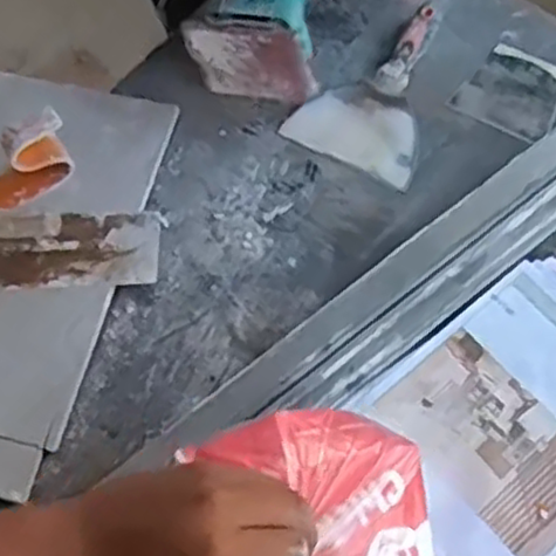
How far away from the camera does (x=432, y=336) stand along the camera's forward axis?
0.733 metres

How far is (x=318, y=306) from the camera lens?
0.759 meters

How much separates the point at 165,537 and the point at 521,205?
0.525 m

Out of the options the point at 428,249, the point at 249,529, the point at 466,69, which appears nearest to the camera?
the point at 249,529

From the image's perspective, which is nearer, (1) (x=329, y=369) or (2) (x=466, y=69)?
(1) (x=329, y=369)

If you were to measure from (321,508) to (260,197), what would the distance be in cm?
40.7

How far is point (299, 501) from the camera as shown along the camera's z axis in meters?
0.413

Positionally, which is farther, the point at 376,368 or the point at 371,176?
the point at 371,176

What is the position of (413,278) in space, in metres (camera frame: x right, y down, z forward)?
(0.126, 0.000, 0.755)

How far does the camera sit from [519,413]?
702 mm

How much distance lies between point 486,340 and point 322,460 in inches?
11.71

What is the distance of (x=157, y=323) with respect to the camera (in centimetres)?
76.5

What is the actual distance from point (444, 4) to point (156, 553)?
700 mm

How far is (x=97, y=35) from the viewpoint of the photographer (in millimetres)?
1757

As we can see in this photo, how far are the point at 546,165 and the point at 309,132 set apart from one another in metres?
0.237

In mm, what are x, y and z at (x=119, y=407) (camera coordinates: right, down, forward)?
(-143, 118, 732)

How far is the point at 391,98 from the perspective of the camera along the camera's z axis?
833mm

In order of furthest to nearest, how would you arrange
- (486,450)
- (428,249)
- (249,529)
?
(428,249), (486,450), (249,529)

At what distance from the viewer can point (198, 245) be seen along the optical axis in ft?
2.616

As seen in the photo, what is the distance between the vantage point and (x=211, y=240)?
0.799 metres

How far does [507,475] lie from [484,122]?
14.34 inches

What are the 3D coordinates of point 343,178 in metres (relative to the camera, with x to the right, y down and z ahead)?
(0.066, -0.099, 0.825)

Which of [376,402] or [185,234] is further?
[185,234]
